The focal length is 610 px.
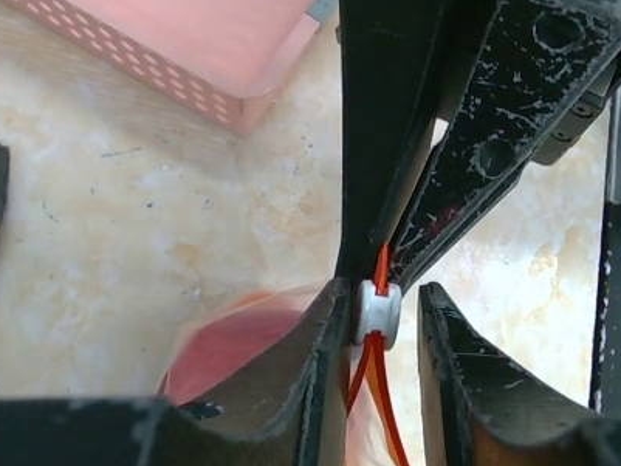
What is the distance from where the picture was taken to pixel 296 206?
0.399 metres

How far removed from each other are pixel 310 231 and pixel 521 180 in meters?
0.156

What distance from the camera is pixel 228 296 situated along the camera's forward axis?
38.3 centimetres

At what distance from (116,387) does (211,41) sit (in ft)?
0.754

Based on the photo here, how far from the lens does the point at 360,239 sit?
14.6 centimetres

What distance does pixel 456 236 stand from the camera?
0.470 feet

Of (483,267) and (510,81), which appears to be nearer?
(510,81)

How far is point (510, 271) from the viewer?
15.83 inches

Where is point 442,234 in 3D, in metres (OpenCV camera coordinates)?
(0.030, 0.000, 0.137)

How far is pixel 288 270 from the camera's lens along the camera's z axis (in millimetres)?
389

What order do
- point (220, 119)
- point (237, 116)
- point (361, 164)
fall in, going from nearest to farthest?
point (361, 164), point (237, 116), point (220, 119)

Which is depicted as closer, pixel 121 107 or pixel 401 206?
pixel 401 206

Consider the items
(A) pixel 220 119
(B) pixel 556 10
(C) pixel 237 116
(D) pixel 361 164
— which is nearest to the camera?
(B) pixel 556 10

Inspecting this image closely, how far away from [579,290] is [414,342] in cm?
12.6

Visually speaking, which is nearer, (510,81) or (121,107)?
(510,81)

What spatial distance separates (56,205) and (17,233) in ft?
0.087

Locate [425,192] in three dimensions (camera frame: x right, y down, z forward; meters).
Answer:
(0.026, -0.009, 0.133)

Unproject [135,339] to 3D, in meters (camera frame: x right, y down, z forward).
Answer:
(-0.102, 0.063, 0.372)

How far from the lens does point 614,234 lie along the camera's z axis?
41.3cm

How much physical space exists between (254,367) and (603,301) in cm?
37.5

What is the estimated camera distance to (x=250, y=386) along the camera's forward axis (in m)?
0.087

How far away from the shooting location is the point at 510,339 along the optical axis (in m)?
0.391

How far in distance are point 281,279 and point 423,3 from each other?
0.295 m
